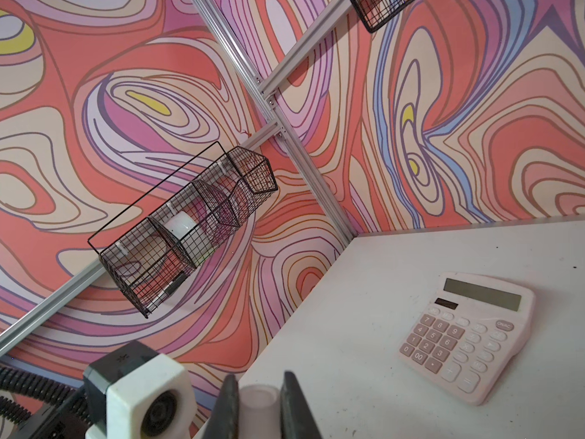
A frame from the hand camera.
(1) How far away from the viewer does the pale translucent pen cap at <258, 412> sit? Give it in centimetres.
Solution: About 7.2 cm.
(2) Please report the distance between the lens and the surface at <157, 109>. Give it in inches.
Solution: It's 25.1 in away.
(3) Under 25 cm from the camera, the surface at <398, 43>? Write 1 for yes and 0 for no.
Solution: 0
